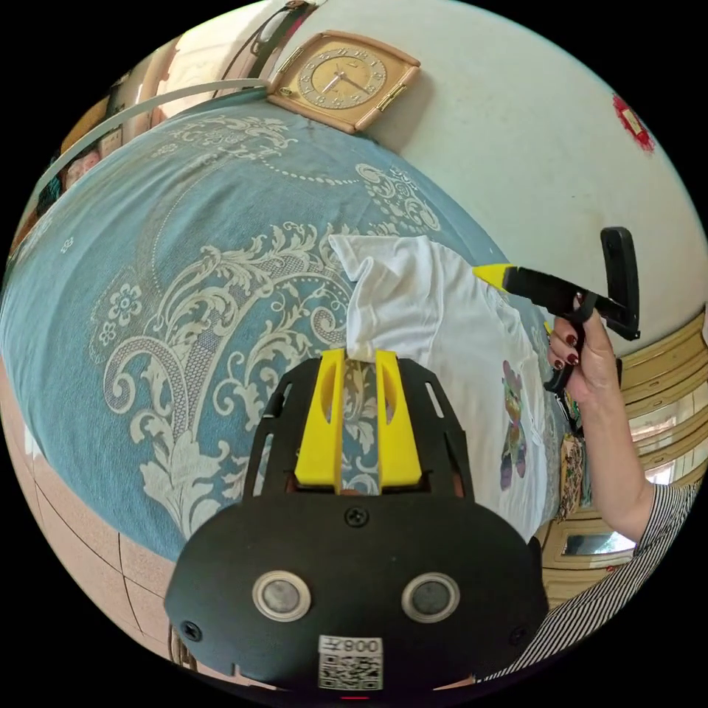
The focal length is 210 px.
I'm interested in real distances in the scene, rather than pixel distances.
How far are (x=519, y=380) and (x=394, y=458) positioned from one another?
0.561 m

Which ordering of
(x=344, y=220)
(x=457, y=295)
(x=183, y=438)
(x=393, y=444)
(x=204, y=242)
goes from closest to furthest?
1. (x=393, y=444)
2. (x=183, y=438)
3. (x=204, y=242)
4. (x=344, y=220)
5. (x=457, y=295)

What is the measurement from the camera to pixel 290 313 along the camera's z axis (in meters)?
0.203

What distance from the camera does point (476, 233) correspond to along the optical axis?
609 millimetres

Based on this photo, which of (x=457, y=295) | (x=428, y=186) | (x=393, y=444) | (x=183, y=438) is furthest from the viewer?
(x=428, y=186)

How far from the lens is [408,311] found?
27.2 centimetres

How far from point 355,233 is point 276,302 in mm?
183

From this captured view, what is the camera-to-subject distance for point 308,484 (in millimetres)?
61

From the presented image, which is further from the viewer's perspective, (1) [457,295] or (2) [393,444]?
(1) [457,295]

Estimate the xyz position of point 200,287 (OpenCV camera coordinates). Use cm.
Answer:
(-15.2, -7.0, 16.1)

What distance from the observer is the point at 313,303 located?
219 mm

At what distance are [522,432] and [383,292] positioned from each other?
0.480 m

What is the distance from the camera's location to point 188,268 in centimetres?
15.7

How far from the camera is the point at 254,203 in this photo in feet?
0.705

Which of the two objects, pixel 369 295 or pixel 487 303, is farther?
pixel 487 303

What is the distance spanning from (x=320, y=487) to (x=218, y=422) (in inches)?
5.11

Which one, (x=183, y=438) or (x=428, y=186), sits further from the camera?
(x=428, y=186)

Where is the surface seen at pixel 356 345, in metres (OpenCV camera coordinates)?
(-0.001, -0.016, 0.218)

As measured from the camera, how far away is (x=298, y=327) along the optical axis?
0.663 feet

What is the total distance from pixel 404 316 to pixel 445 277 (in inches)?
7.11

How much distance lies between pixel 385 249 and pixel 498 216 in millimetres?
758

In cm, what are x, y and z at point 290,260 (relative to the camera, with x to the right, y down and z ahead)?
(-7.8, -11.6, 21.9)

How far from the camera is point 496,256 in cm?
65.5
